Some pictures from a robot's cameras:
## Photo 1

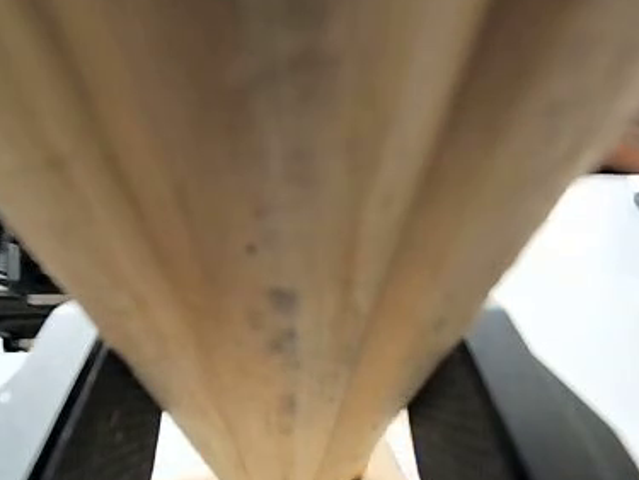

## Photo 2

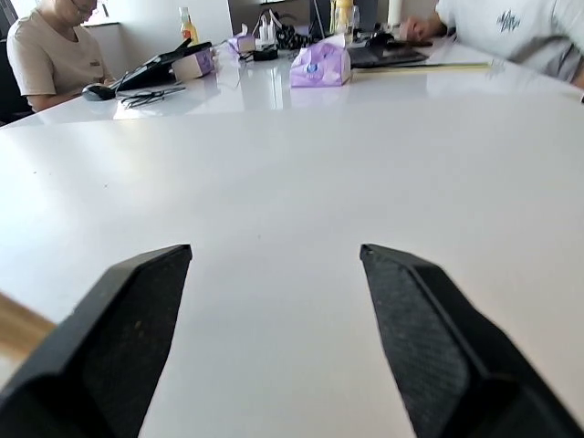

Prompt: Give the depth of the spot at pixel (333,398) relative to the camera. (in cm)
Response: 12.1 centimeters

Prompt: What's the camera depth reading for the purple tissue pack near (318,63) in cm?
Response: 57.6 centimeters

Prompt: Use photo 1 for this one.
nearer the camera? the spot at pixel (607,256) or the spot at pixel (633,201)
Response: the spot at pixel (607,256)

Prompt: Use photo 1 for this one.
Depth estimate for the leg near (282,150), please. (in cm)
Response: 5.0 centimeters

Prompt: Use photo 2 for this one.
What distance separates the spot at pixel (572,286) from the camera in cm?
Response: 15.4 centimeters

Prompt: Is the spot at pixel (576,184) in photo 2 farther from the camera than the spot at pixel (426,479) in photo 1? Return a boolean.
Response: true

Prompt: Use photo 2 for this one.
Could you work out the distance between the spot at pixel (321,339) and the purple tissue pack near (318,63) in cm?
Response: 59.9 centimeters

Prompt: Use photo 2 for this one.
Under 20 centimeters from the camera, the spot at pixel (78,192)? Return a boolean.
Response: false

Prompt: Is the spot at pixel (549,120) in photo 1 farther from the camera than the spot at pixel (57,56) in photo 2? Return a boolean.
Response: false

